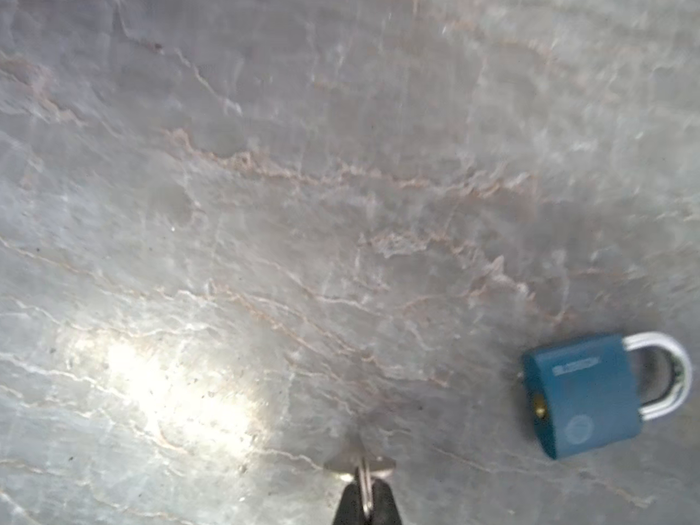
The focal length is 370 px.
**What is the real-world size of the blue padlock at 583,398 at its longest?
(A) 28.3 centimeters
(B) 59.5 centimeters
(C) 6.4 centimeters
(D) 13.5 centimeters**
C

